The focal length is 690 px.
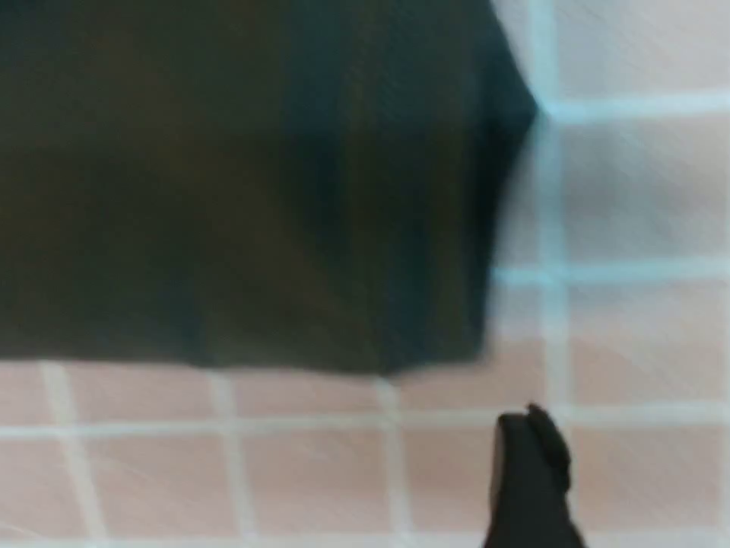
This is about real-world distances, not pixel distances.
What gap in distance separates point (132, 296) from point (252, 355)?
0.03m

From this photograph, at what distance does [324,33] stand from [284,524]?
134mm

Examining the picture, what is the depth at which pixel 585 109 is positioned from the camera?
0.520ft

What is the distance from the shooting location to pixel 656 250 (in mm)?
165

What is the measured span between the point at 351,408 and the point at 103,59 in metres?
0.10

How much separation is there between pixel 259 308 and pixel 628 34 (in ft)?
0.35

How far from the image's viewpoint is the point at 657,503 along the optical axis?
0.601 ft

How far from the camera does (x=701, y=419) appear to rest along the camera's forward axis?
6.90 inches

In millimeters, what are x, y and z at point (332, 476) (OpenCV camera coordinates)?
(-9, 56, 192)

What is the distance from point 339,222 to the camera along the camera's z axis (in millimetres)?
166

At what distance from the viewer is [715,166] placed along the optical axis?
6.23 inches

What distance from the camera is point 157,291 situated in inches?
6.85

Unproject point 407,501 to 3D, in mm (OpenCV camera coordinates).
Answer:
(12, 64, 193)

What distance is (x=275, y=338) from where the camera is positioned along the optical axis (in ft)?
0.58

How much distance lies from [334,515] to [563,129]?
122mm

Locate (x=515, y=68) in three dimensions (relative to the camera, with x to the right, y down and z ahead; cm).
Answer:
(3.4, -4.7, 15.7)

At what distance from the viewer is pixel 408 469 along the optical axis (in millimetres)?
189

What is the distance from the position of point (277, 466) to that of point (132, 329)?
55 mm
